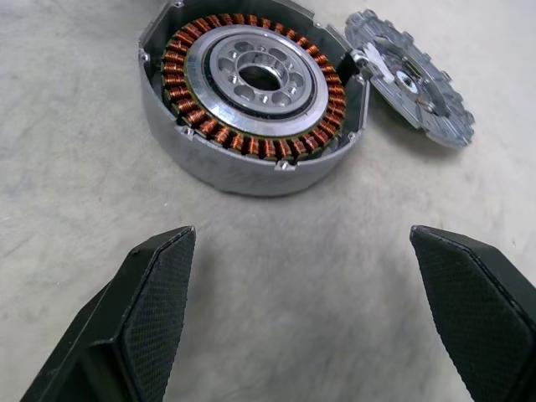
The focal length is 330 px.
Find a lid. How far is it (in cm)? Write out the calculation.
Location: (404, 75)
Opposite edges: (349, 16), (470, 142)
Size in the image = sqrt((470 - 349)**2 + (142 - 16)**2) = 175 px
Physical size ~ 8.3 cm
Depth = focal length * physical size / size in the image = 330 * 8.3 / 175 = 15.7 cm
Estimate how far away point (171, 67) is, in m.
0.113
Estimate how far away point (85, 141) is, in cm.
11.2
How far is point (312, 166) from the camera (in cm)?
10.8
